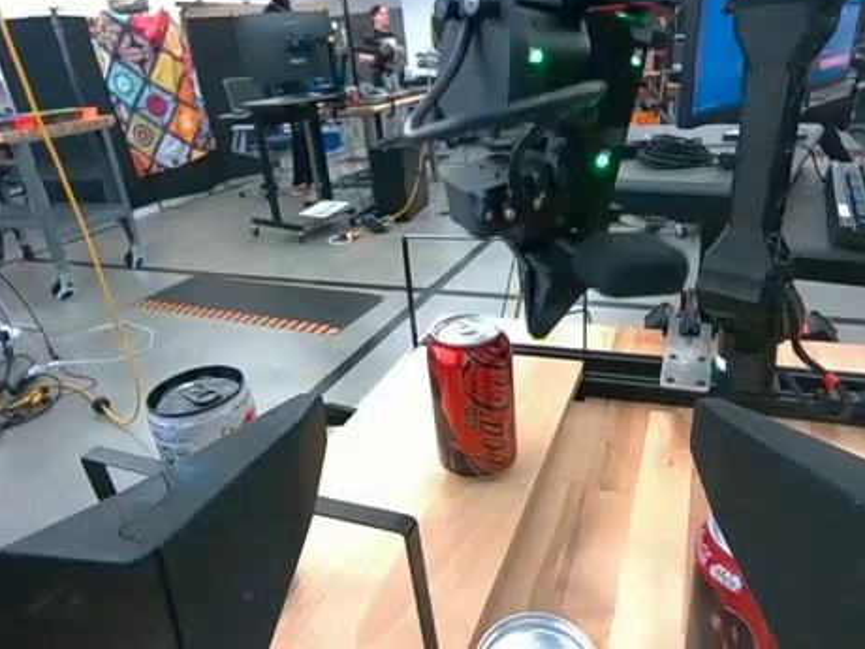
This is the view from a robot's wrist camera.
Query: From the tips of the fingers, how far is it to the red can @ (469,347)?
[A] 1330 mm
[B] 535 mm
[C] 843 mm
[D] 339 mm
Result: D
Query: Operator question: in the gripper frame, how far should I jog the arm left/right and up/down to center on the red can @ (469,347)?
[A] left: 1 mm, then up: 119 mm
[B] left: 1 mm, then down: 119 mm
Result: B
